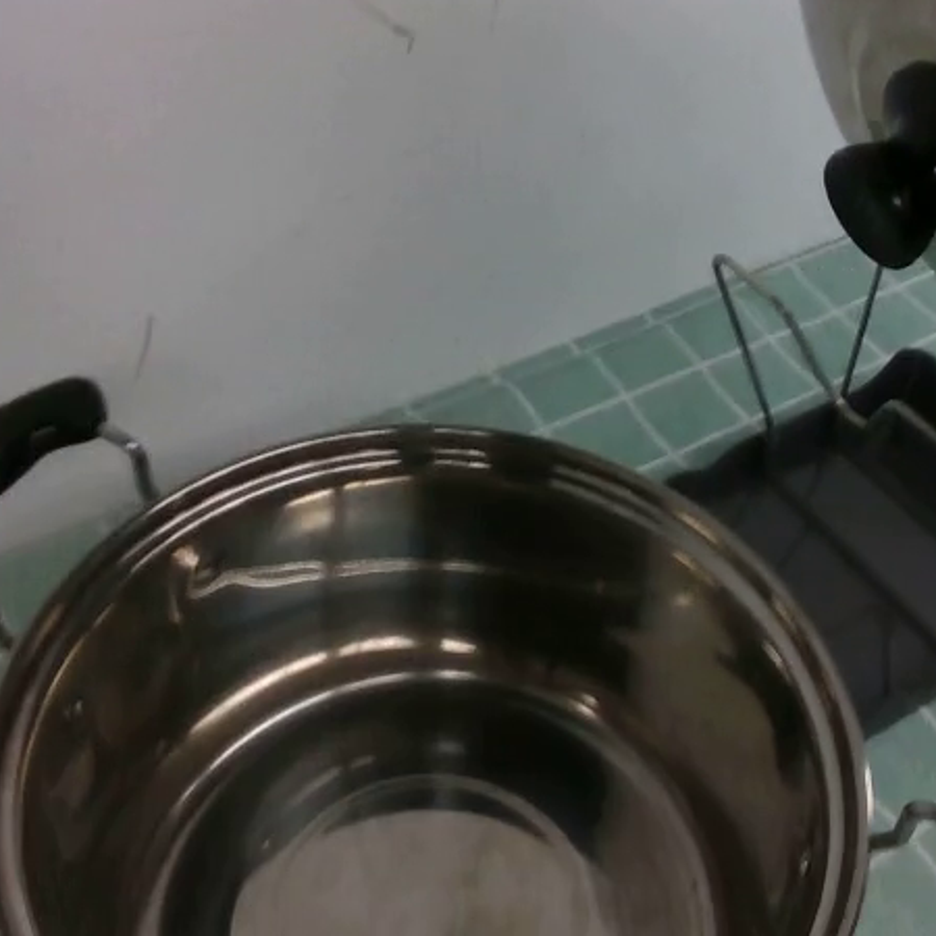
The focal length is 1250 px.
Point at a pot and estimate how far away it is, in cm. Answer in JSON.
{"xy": [400, 677], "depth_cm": 47.6}
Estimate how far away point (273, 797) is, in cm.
45.0
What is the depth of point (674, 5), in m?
0.515
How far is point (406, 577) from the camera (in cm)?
45.7
